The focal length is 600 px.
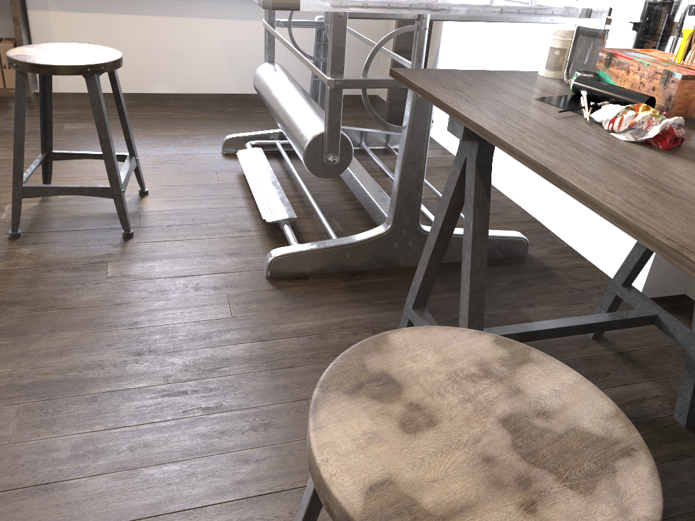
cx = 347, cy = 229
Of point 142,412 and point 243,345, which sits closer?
point 142,412

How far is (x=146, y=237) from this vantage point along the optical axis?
188cm

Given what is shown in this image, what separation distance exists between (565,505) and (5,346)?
1.30 meters

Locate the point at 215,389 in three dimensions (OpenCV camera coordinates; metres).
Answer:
(-0.29, 0.35, 1.30)

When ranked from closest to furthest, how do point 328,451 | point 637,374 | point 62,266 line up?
1. point 328,451
2. point 637,374
3. point 62,266

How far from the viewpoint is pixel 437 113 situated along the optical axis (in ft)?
9.77

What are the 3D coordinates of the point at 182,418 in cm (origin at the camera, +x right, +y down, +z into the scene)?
(-33, 38, 122)

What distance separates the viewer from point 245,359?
1398mm

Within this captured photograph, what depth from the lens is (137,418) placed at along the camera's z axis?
1208mm

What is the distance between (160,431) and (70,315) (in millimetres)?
480

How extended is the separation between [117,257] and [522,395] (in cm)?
143

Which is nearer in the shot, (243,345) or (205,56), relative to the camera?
(243,345)

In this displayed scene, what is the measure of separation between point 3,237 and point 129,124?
0.52m

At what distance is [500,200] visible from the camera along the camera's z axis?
2.39m

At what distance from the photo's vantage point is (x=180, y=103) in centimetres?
321

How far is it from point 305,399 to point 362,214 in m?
0.97

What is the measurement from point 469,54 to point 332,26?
1.30 m

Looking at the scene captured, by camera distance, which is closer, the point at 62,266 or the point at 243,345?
the point at 243,345

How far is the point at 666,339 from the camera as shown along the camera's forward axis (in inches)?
63.8

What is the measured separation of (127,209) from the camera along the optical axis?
1.86m

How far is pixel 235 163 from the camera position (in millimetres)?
2501

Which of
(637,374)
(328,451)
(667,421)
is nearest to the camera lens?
(328,451)

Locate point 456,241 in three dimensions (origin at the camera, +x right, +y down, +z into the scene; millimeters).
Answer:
(338, 37, 1865)
